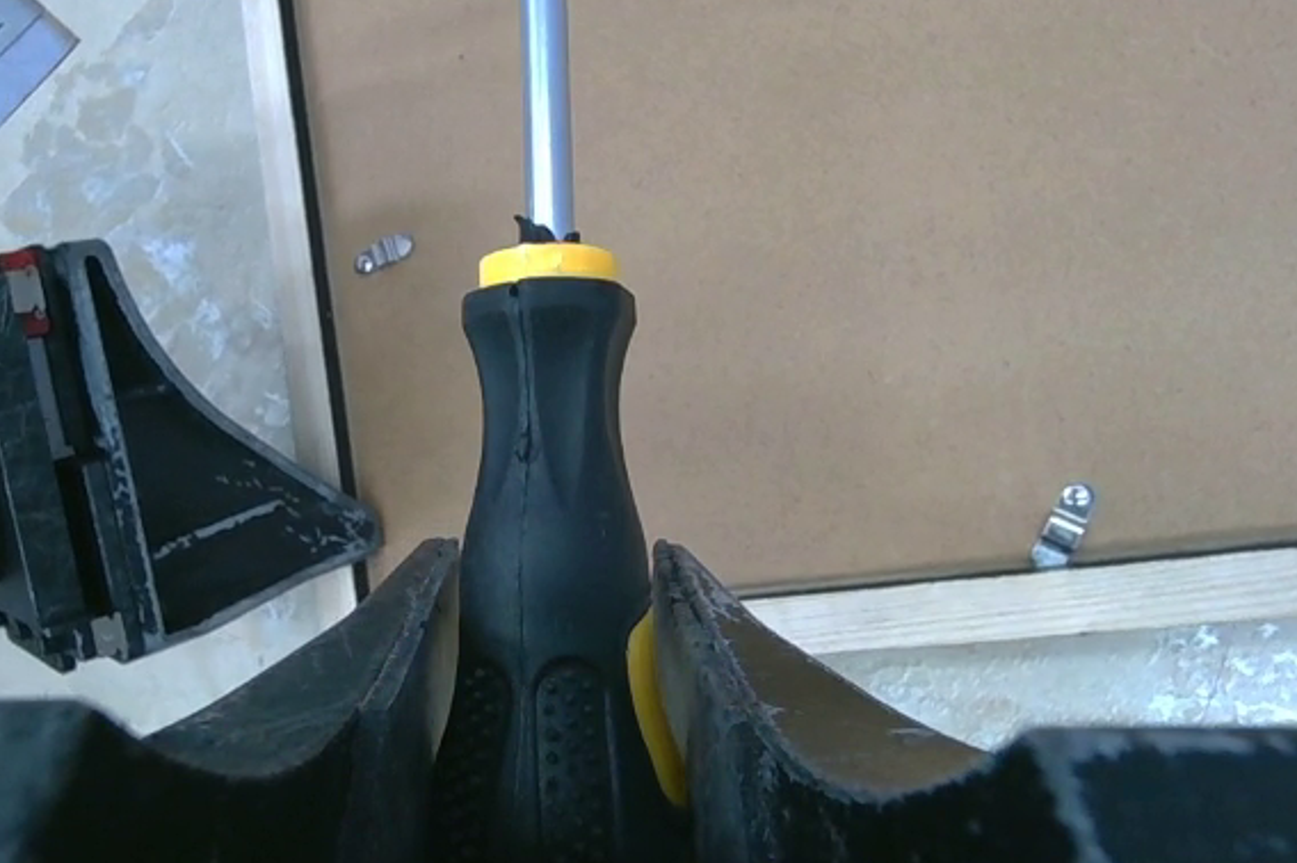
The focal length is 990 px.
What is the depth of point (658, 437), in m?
0.273
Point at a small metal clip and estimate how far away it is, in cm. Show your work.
Location: (1065, 528)
Edge pixels: (1045, 567), (1086, 485)
Apparent size = √((1086 − 1045)² + (567 − 485)²) = 92 px
Actual size ≈ 2.2 cm
Depth = focal length × actual size ÷ apparent size = 990 × 2.2 ÷ 92 = 23.7 cm
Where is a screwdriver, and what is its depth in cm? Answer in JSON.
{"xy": [560, 775], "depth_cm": 9.9}
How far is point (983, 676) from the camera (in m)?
0.250
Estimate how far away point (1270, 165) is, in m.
0.220
